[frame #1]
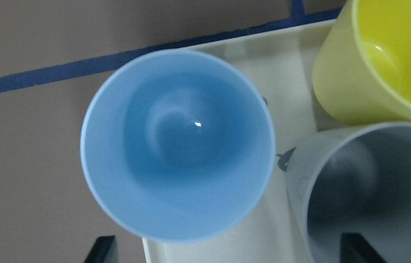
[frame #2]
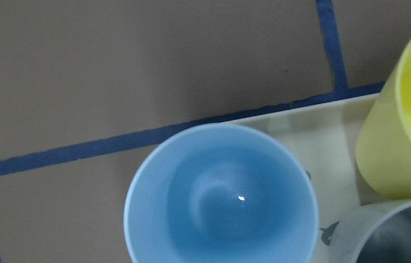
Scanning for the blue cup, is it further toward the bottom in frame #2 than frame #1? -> yes
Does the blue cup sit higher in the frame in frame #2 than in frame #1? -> no
